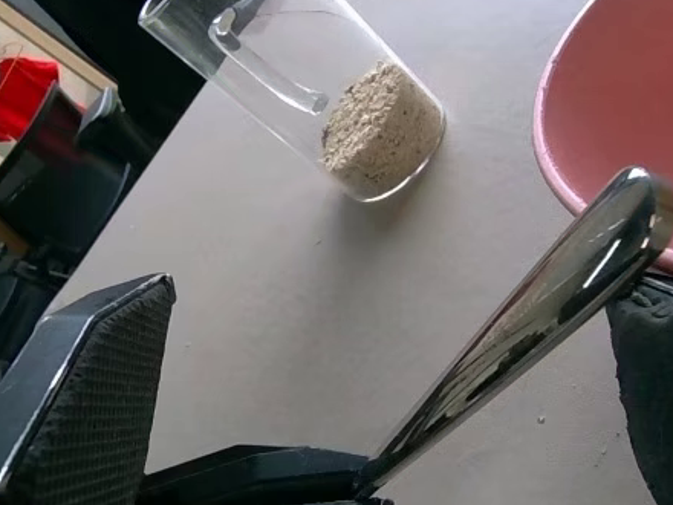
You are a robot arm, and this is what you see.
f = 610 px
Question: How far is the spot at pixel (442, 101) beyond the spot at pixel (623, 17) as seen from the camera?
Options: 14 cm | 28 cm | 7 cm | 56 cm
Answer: 14 cm

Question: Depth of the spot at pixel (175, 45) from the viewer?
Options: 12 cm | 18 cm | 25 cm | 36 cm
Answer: 25 cm

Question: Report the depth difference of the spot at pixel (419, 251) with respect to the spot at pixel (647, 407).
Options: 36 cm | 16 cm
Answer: 16 cm

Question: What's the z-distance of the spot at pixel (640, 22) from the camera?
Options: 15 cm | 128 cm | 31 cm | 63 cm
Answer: 15 cm

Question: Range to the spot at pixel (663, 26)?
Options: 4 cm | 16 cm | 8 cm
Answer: 16 cm

